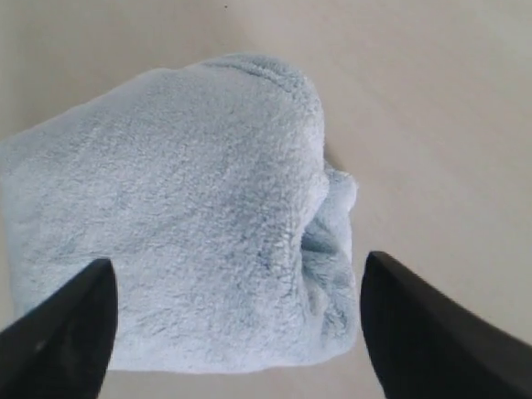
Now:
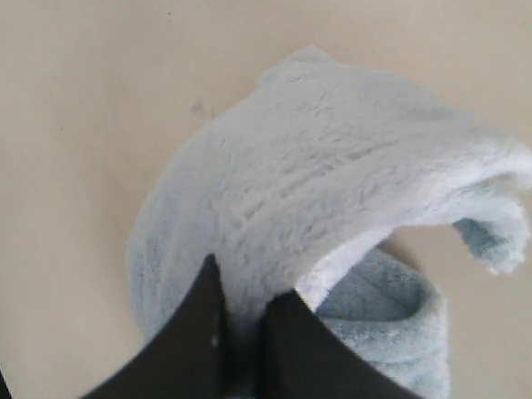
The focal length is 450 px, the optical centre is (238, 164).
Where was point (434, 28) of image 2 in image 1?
out of view
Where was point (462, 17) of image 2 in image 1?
out of view
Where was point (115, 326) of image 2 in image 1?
hidden
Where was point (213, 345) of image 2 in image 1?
on the gripper
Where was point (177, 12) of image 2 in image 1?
[232, 4]
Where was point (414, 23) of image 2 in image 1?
[509, 60]
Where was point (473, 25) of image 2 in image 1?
out of view
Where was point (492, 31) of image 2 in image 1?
out of view
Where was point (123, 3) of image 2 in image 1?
out of view
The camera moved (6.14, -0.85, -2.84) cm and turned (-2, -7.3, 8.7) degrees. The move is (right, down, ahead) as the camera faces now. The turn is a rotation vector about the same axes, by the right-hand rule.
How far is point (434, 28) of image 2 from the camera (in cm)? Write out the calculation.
In image 1: out of view, so can't triangulate
Depth by eye ≈ 22.7 cm
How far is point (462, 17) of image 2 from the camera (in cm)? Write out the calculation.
In image 1: out of view, so can't triangulate
Depth by eye ≈ 22.1 cm
